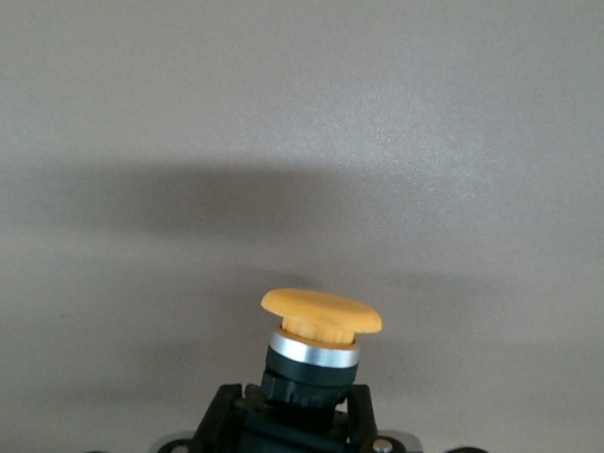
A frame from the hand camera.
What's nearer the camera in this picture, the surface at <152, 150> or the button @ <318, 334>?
The button @ <318, 334>
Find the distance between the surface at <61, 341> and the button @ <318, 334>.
Approximately 140 mm
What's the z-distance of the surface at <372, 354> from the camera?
Approximately 215 mm
